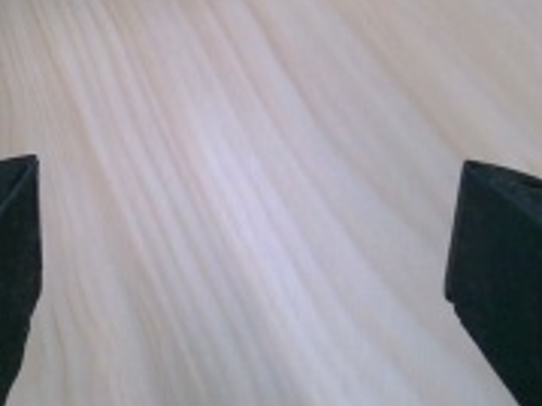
**Question:** The spot at pixel (x=422, y=140) closer than 40 cm to the lens? Return a boolean.
**Answer:** true

**Question:** Depth of the spot at pixel (x=207, y=95) from the viewer? Tell me briefly.
**Answer:** 23.5 cm or so.

**Question:** does the spot at pixel (x=225, y=137) sit closer to the lens than the spot at pixel (x=383, y=359) does
Return a boolean.
**Answer:** false

**Question:** Can you tell how far the spot at pixel (x=116, y=240) is from the camera? Tell me briefly.
**Answer:** Depth: 20.2 cm.

**Question:** What depth does the camera see the spot at pixel (x=125, y=125) at? Tell me briefly.
**Answer:** It's 22.4 cm away.

**Question:** Kindly provide the distance between the spot at pixel (x=122, y=156) and the spot at pixel (x=422, y=140). Tell me briefly.
**Answer:** I'd say 10.3 cm.

